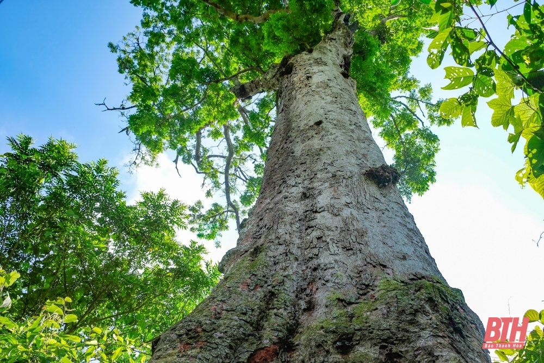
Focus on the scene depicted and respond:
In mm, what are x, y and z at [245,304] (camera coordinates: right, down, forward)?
(-94, 426, 1057)

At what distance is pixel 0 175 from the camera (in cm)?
368

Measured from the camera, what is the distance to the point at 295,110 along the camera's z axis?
7.89 ft

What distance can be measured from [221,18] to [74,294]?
246 inches

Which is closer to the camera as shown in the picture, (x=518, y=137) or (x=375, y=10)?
(x=518, y=137)

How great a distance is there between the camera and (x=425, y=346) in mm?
766

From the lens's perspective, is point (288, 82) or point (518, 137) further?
point (288, 82)

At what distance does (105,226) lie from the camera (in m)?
4.47

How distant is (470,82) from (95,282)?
4475 millimetres

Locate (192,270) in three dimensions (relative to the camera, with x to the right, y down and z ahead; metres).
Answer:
(-1.25, 1.41, 4.79)

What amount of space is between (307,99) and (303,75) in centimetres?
61

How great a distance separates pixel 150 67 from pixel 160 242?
19.0ft

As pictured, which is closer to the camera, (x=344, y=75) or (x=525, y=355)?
(x=525, y=355)

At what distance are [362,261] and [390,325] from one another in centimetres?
30

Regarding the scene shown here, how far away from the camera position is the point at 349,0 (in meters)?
7.23

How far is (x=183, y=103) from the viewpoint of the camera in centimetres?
725

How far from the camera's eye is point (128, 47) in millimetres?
7973

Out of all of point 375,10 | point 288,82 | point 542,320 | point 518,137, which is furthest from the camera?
point 375,10

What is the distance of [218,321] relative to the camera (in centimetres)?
97

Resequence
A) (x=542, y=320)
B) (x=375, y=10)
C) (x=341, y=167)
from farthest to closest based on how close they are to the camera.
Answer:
(x=375, y=10) → (x=341, y=167) → (x=542, y=320)

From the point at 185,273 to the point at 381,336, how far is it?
14.2 feet

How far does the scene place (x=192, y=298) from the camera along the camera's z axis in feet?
16.4

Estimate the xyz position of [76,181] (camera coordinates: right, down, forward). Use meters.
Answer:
(-2.68, 0.00, 4.16)
